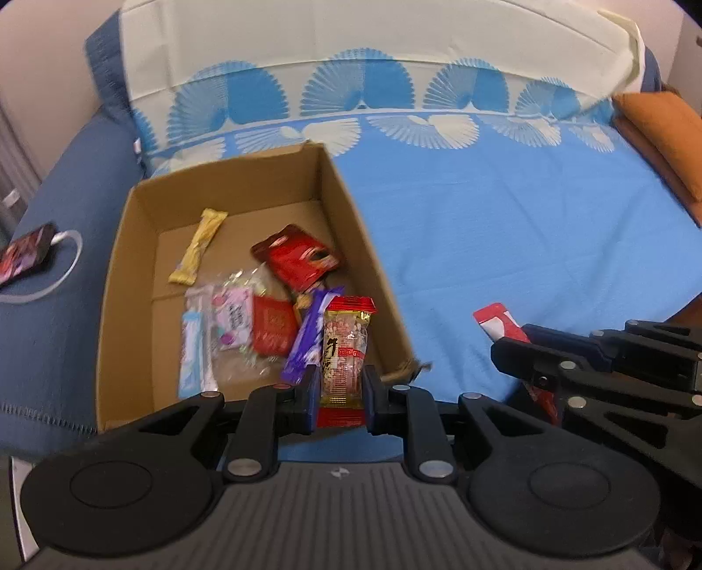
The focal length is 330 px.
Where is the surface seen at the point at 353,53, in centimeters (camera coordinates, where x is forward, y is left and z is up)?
(57.6, -2.4, 52.7)

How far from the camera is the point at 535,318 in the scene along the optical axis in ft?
1.344

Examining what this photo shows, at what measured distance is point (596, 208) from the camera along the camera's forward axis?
545 millimetres

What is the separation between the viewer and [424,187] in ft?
1.839

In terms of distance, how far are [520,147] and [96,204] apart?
880mm

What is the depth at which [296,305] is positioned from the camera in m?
0.380

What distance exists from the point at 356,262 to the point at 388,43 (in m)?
0.568

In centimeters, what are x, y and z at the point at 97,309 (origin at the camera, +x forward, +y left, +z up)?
(33.9, 32.2, -2.1)

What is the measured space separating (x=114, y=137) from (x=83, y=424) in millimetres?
541

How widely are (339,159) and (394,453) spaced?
529 mm

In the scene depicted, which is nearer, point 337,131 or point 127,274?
point 127,274

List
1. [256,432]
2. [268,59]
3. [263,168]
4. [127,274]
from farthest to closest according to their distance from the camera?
[268,59]
[263,168]
[127,274]
[256,432]

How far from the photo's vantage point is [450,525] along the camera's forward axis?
0.043 metres

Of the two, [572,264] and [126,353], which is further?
[572,264]

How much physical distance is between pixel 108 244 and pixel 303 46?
0.542m

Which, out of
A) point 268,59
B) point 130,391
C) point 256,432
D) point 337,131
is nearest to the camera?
point 256,432

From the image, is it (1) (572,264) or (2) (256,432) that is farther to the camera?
(1) (572,264)

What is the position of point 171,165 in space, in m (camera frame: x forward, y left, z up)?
(0.613, 0.380, 0.285)

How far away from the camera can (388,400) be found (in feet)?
0.337

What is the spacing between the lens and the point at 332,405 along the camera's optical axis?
14.0cm

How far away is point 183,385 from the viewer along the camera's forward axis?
316 mm

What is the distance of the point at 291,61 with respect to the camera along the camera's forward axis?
0.558 meters

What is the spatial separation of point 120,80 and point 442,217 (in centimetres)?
70.9
